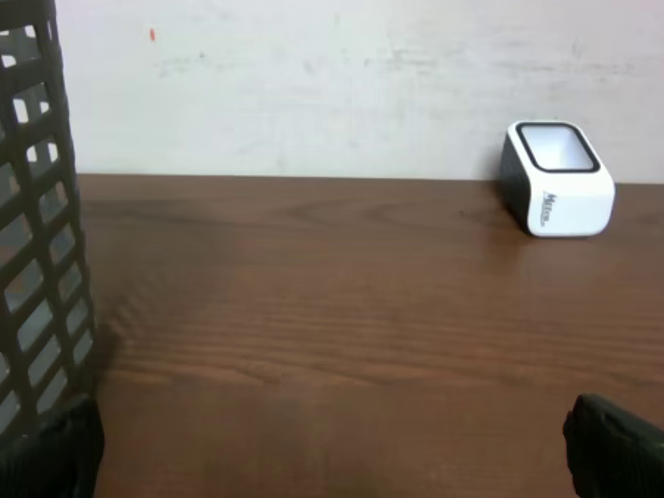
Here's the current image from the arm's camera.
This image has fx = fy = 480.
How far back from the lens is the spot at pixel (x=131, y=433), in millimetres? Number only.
279
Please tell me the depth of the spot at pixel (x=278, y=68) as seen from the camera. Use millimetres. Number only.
553
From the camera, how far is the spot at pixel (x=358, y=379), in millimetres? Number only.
318
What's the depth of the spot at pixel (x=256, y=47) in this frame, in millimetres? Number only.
542
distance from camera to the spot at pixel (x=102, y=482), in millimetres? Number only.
253
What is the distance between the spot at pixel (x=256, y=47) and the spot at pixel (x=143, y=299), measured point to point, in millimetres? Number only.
317
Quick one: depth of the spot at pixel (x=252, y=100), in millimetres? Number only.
572
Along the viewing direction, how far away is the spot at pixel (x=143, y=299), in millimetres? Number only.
387
